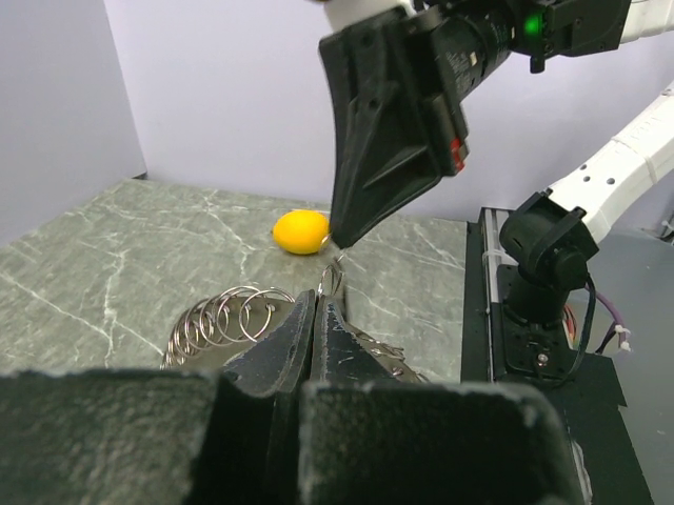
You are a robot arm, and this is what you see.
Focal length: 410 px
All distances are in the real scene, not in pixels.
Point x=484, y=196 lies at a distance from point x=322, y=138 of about thirty-one centimetres.
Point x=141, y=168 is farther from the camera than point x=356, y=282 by thirty-three centimetres.
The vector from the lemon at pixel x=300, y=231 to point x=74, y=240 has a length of thirty-eight centimetres.
